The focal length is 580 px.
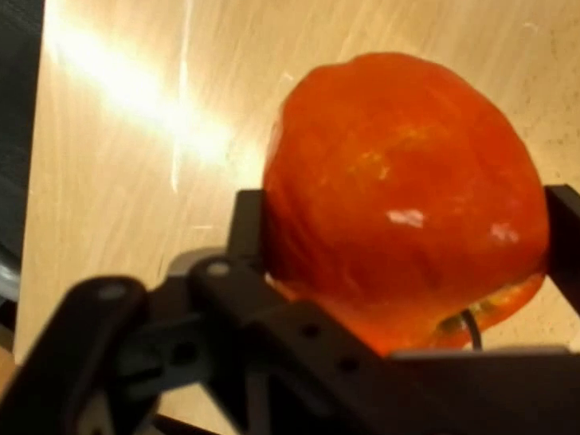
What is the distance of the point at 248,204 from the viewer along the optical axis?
151 millimetres

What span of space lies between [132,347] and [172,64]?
7.07 inches

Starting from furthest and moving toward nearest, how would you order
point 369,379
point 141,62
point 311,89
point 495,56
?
point 141,62 > point 495,56 > point 311,89 > point 369,379

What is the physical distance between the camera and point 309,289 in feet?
0.46

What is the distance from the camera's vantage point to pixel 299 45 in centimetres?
24.3

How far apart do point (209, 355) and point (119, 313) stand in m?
0.02

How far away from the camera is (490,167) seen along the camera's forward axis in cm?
13.7

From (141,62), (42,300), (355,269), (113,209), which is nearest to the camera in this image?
(355,269)

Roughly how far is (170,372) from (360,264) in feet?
0.15

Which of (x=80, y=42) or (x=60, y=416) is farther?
(x=80, y=42)

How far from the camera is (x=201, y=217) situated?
0.30 m

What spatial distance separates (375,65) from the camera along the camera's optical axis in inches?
6.15

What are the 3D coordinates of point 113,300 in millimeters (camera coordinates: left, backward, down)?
(31, -107, 15)

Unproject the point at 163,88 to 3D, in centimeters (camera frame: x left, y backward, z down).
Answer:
(5.6, -26.5, -5.8)

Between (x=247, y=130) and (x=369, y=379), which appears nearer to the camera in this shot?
(x=369, y=379)

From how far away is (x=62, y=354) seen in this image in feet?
0.31

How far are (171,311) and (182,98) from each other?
169 millimetres

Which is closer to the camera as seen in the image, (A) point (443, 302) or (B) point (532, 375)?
(B) point (532, 375)

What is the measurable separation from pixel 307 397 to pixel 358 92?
0.09m

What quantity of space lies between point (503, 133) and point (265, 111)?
13.7cm

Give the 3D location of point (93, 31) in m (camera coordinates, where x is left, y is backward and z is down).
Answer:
(0.085, -0.258, -0.081)

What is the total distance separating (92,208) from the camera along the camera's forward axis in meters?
0.31

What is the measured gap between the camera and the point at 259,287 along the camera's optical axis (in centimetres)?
11.2
